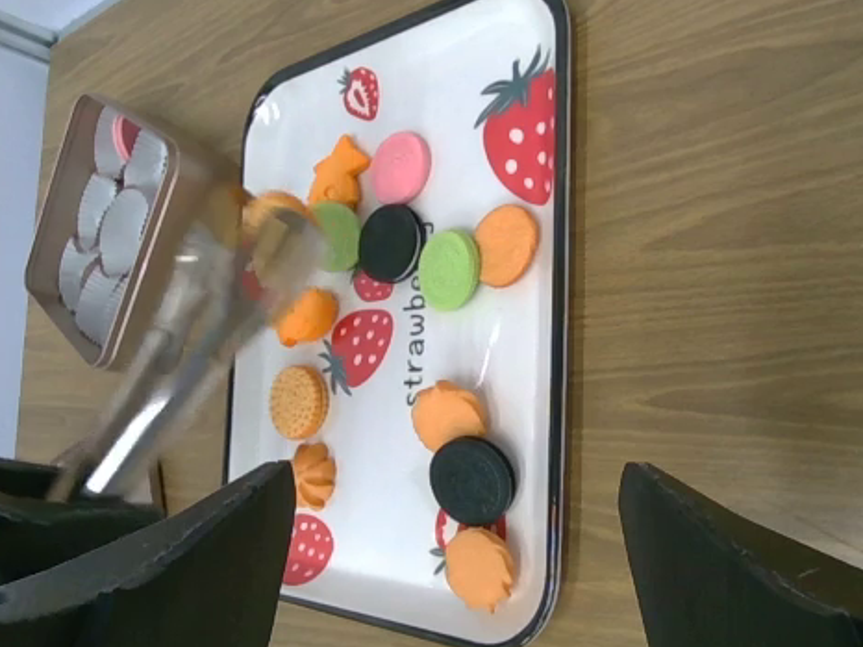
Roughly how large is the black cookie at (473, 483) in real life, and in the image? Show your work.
True size ≈ 4.4 cm
Endpoints: (473, 438), (473, 525)
Size in pixels = 525 - 438 = 87 px
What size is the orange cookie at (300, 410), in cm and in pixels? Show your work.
True size ≈ 4.6 cm
Endpoints: (300, 366), (300, 438)
Size in pixels = 438 - 366 = 72 px
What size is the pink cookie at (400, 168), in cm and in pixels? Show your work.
True size ≈ 4.3 cm
Endpoints: (400, 132), (400, 202)
Size in pixels = 202 - 132 = 70 px
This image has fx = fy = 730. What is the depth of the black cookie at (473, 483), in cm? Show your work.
Depth = focal length · true size / size in pixels = 730 · 4.4 / 87 = 36.9 cm
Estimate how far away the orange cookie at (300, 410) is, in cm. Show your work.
Depth = focal length · true size / size in pixels = 730 · 4.6 / 72 = 46.6 cm
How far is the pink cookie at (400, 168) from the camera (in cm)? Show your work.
Depth = focal length · true size / size in pixels = 730 · 4.3 / 70 = 44.8 cm
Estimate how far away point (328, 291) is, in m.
0.47
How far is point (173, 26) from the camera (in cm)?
63.4
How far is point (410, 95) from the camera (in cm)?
43.9
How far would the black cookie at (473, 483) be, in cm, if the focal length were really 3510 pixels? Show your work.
Depth = focal length · true size / size in pixels = 3510 · 4.4 / 87 = 177.5 cm
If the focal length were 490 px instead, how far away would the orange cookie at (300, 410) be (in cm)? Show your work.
Depth = focal length · true size / size in pixels = 490 · 4.6 / 72 = 31.3 cm
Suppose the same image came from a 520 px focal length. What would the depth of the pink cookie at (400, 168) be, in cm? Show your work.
Depth = focal length · true size / size in pixels = 520 · 4.3 / 70 = 31.9 cm
